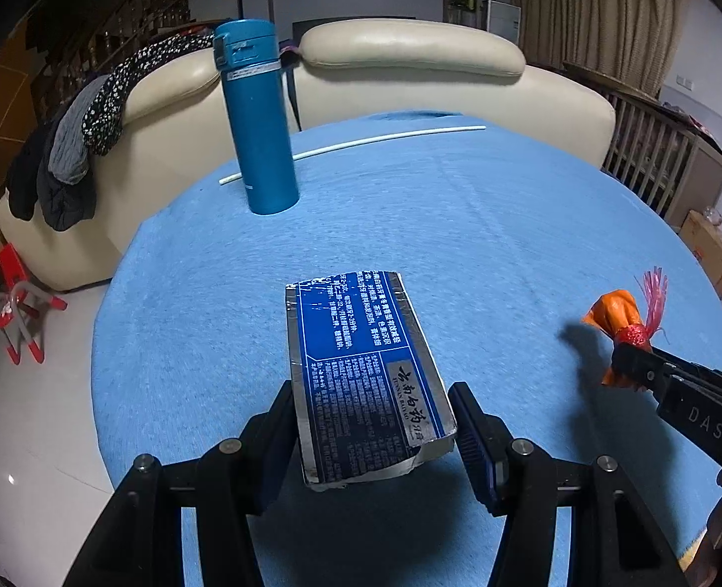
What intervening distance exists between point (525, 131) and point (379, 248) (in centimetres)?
62.9

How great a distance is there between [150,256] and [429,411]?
1.215 ft

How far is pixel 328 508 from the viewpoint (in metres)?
0.144

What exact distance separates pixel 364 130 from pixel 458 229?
360mm

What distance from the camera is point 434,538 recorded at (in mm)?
127

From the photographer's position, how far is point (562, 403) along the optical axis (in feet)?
0.577

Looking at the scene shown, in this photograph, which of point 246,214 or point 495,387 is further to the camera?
point 246,214

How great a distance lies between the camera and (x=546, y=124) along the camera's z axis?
0.589 meters

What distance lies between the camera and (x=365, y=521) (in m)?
0.138

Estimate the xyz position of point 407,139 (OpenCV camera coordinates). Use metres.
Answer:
(0.083, -0.284, 0.507)

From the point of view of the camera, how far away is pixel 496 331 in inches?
8.74

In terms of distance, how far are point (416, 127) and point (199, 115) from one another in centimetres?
51.0

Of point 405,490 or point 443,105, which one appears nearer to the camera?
point 405,490

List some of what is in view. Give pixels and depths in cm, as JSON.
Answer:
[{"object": "teal thermos bottle", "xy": [259, 117], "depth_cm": 25.4}, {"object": "thin white stick", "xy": [373, 139], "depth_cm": 50.1}, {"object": "cream sofa", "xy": [414, 67], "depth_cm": 53.3}, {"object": "blue tablecloth", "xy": [473, 226], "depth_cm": 31.6}]

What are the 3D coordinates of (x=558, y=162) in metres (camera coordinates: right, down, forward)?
(0.392, -0.269, 0.478)

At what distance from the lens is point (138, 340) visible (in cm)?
22.9

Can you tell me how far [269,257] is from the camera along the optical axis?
0.293 meters

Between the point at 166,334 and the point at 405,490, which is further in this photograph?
the point at 166,334
